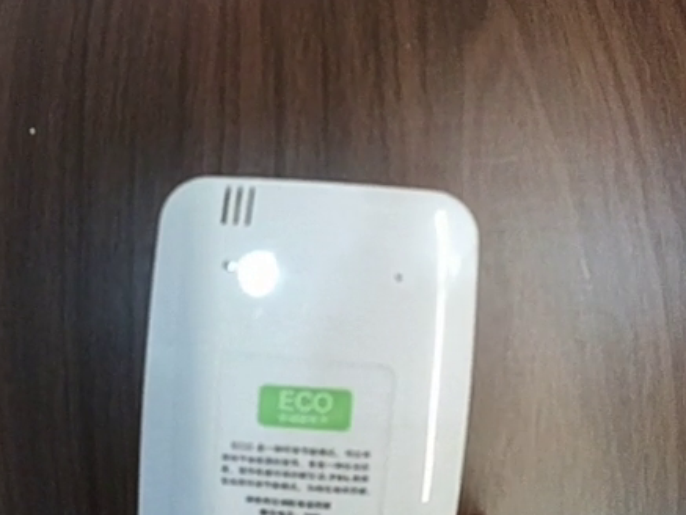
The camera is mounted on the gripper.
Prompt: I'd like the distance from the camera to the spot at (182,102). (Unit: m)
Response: That's 0.108 m.

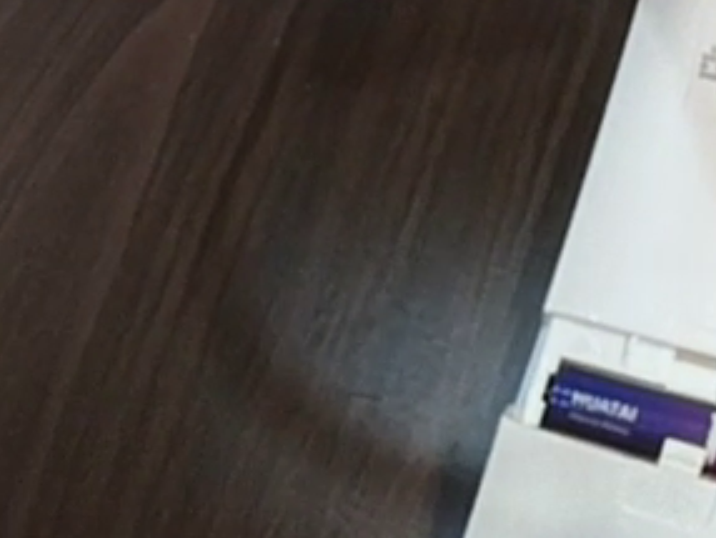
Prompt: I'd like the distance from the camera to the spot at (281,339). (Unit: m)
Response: That's 0.159 m.

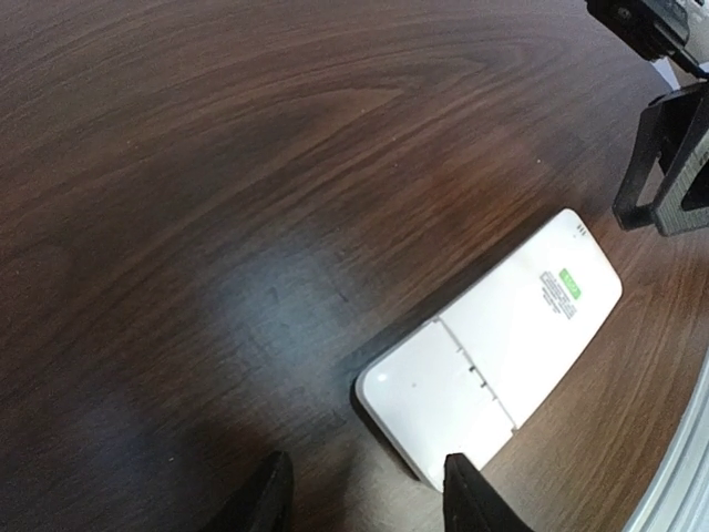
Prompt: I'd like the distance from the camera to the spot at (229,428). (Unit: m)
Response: That's 0.116 m.

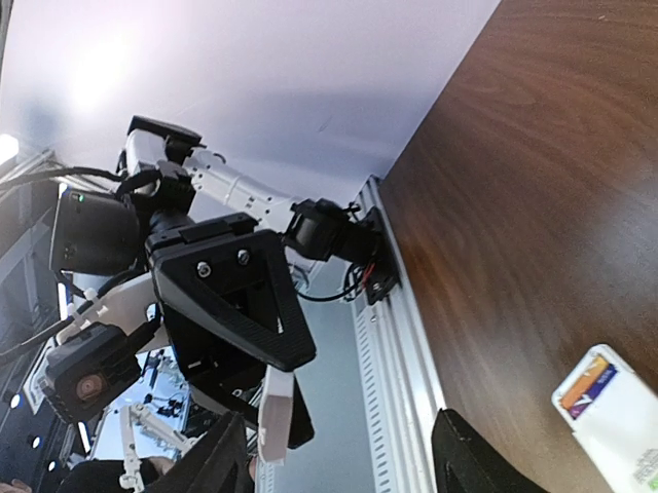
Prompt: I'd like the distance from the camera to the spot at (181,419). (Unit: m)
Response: That's 3.003 m.

